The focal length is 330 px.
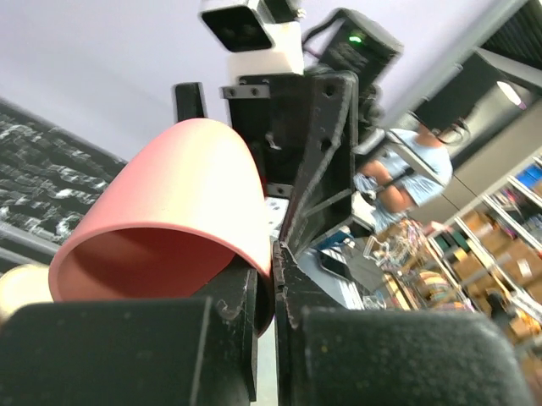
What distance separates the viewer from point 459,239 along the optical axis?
3679mm

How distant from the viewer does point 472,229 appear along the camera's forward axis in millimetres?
3696

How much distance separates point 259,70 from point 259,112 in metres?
0.030

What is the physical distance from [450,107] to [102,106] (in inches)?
33.78

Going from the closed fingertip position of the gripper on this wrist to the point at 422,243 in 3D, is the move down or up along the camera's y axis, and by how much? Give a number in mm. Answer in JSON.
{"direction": "down", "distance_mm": 405}

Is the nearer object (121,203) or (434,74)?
(121,203)

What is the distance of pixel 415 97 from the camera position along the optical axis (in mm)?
787

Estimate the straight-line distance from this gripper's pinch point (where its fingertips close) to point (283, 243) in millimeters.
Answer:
41

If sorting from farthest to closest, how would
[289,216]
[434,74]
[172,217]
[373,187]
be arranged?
[373,187] > [434,74] > [289,216] > [172,217]

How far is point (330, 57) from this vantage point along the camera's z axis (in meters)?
0.274

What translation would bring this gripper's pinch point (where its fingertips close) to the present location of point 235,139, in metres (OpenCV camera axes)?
(-0.016, -0.052, 0.012)

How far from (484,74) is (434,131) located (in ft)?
0.573

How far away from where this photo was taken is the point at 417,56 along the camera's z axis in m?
0.742

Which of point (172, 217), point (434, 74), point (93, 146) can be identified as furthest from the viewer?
point (434, 74)

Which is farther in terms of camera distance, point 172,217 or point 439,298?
point 439,298

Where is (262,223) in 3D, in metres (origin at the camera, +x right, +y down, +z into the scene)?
(-0.004, 0.006, 0.120)

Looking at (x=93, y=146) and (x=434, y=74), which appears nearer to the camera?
(x=93, y=146)

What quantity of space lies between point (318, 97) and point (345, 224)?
0.293 feet

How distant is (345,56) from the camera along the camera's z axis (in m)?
0.269

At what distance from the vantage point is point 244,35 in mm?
227

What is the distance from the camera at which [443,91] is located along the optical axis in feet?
2.875

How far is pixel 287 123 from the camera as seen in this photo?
0.239 m

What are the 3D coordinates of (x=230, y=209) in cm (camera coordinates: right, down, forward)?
(-1.3, 0.1, 10.7)

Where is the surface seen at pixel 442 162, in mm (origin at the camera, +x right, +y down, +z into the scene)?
(624, -159, 1202)

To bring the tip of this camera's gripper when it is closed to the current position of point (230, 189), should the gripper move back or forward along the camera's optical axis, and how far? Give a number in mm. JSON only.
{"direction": "back", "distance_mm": 34}
